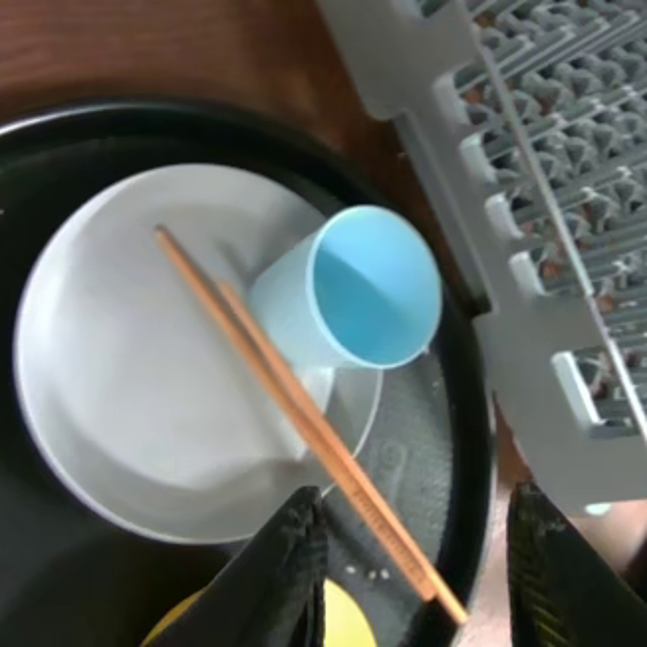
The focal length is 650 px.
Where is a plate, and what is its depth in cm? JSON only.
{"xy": [167, 439], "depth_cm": 31.1}
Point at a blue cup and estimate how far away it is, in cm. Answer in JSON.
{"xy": [348, 296], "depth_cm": 32.3}
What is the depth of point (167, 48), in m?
0.360
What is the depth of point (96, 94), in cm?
33.0
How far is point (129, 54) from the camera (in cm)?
34.5
